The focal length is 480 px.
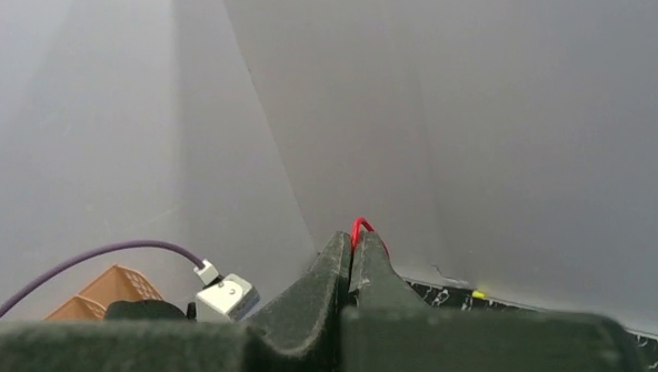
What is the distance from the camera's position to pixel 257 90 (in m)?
1.124

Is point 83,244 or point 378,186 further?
point 378,186

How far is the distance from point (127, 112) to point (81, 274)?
299 mm

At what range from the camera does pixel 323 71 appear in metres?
0.972

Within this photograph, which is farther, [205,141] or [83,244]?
[205,141]

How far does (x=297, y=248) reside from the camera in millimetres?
1269

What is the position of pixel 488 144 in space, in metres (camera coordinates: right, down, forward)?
(0.281, -0.072, 0.822)

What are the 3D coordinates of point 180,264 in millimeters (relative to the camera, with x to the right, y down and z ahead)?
(-304, 163, 1034)

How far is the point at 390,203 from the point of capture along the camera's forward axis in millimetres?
1050

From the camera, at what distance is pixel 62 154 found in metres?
0.850

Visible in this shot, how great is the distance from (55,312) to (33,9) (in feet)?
1.624

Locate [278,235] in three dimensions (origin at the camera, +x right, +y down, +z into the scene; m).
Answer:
(-0.122, 0.124, 1.218)

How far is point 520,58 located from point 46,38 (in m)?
0.749

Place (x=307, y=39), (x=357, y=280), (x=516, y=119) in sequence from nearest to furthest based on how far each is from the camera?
(x=357, y=280)
(x=516, y=119)
(x=307, y=39)

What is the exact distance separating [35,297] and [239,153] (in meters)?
0.465

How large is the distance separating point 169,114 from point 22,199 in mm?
287

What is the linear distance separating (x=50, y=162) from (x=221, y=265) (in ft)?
1.333

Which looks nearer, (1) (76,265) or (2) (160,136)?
(1) (76,265)

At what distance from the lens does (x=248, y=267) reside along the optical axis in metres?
1.159

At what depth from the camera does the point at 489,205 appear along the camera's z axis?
884mm

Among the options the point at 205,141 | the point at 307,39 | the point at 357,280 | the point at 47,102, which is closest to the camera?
the point at 357,280

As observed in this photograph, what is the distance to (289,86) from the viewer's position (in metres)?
1.054

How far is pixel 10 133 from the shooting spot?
79.3 cm
